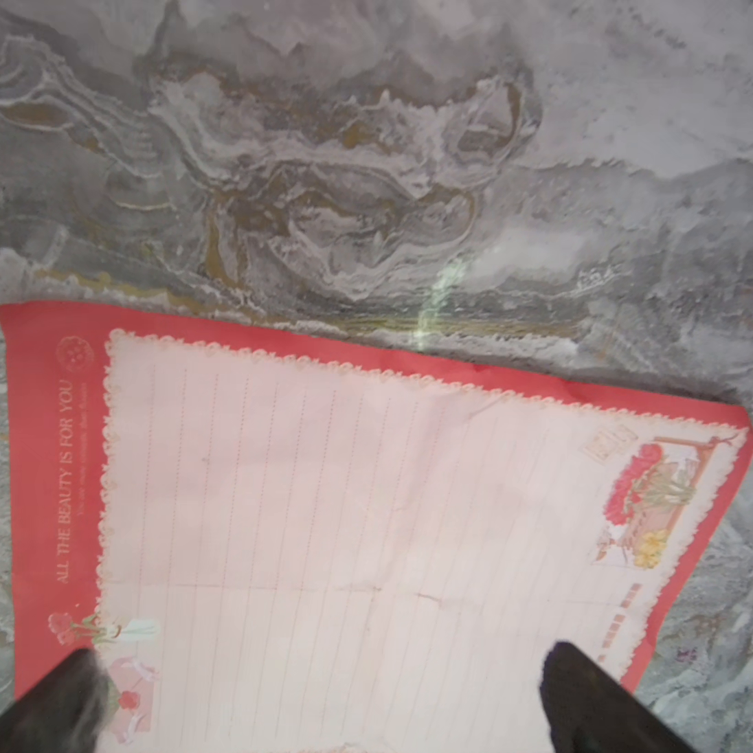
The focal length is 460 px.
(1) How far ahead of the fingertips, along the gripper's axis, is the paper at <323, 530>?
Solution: Roughly 63 mm ahead of the tips.
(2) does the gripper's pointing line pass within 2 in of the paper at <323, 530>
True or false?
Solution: True
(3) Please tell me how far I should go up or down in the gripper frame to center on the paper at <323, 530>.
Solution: Shift 22 mm down.
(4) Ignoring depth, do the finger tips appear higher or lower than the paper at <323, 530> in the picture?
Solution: The finger tips are lower in the picture.
